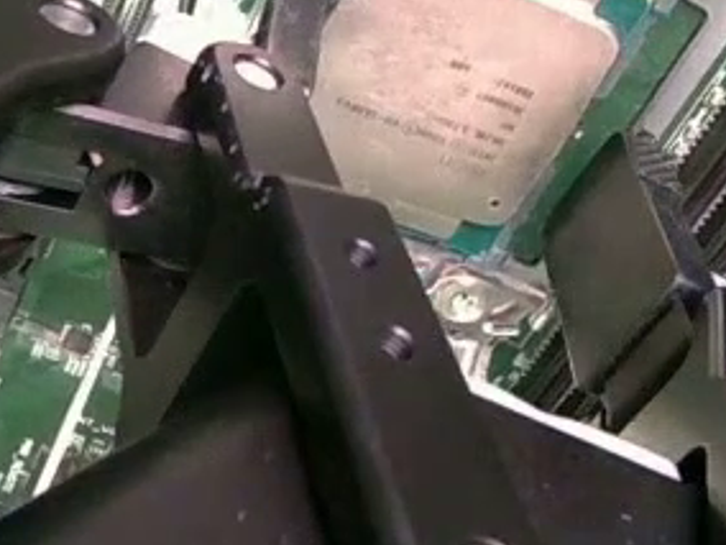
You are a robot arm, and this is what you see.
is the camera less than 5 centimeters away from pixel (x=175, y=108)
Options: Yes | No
No
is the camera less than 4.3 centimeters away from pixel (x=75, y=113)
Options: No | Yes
No
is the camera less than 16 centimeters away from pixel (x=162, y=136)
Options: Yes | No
Yes
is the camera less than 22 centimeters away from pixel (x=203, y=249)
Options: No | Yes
Yes
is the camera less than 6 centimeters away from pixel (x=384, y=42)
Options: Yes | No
No
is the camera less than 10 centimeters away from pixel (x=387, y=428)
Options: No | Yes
Yes
